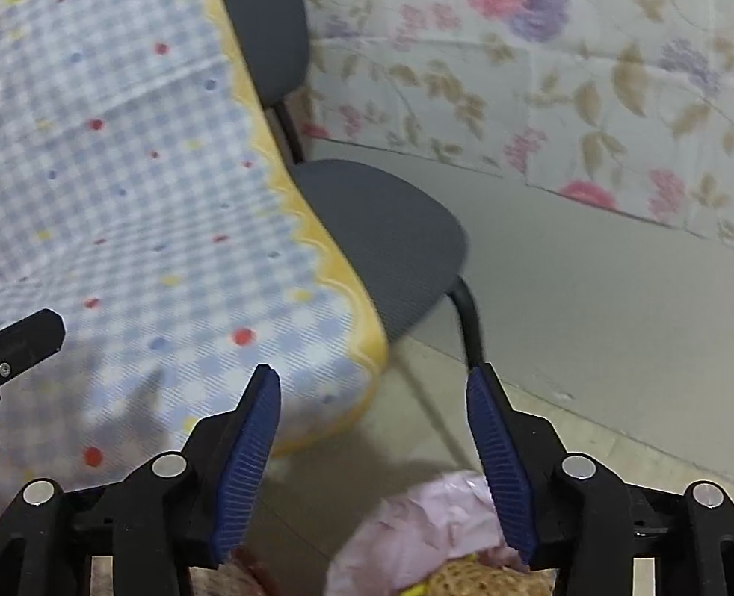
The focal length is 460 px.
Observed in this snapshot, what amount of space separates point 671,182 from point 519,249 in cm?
25.8

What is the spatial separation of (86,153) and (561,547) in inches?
24.86

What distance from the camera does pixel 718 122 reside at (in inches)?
14.04

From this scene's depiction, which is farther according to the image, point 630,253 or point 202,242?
point 630,253

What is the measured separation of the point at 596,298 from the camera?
0.600m

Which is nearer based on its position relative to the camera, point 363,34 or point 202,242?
point 202,242

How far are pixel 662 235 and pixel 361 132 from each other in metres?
0.495

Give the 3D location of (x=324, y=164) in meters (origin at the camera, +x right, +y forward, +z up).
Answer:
(-0.055, 0.564, 0.168)

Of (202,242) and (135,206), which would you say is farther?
(135,206)

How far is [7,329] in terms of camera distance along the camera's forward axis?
5.35 inches

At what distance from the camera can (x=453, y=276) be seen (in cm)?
37.9

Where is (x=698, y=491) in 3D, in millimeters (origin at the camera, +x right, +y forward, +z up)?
(62, 65, -38)

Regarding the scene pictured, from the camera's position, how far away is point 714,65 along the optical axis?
0.325 metres

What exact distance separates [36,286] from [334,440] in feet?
1.838

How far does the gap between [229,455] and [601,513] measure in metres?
0.068

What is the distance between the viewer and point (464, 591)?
39.6 cm

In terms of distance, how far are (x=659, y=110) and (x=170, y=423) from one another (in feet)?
1.817

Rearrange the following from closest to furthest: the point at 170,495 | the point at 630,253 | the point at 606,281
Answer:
the point at 170,495
the point at 630,253
the point at 606,281

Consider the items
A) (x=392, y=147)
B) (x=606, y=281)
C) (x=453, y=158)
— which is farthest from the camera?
(x=392, y=147)

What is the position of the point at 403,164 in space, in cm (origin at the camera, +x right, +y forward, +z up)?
(5.8, 71.5, 21.3)

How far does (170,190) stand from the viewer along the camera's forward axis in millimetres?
550

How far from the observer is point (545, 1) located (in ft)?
1.356

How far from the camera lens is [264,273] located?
1.292 feet
